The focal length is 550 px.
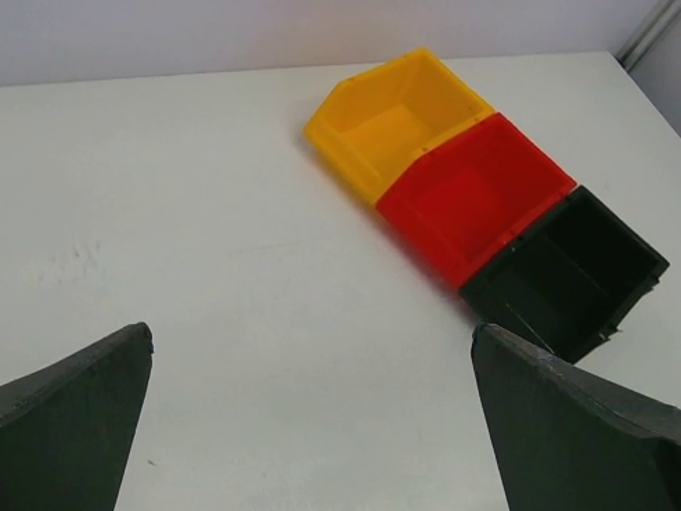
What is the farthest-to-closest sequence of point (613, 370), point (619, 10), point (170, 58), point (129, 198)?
point (619, 10)
point (170, 58)
point (613, 370)
point (129, 198)

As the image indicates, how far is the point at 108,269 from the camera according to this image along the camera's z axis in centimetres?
48.7

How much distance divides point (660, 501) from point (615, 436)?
0.037 feet

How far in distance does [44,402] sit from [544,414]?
9.0 cm

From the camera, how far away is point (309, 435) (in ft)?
1.486

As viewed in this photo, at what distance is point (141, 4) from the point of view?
1.800 ft

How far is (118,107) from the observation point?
58.8 centimetres

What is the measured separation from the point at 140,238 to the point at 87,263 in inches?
2.09

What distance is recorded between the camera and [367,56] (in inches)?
28.42

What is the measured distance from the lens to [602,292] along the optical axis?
0.607 m

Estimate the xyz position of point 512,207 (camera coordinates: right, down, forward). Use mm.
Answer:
(201, -56, 646)

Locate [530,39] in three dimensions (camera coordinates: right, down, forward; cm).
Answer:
(27.7, -31.5, 81.2)

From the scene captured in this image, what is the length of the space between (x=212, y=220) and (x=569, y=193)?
37.0 centimetres

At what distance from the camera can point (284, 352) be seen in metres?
0.487

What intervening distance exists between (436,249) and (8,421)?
0.490 m

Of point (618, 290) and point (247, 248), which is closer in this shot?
point (247, 248)

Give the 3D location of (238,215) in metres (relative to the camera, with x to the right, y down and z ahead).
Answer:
(-0.104, -0.041, 0.553)

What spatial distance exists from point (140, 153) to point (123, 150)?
0.017m

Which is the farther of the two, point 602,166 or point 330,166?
point 602,166

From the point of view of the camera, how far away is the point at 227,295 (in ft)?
1.648

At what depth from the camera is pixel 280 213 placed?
56.7 cm

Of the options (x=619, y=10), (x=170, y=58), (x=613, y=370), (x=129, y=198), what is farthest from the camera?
(x=619, y=10)

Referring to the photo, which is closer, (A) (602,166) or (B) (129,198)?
(B) (129,198)
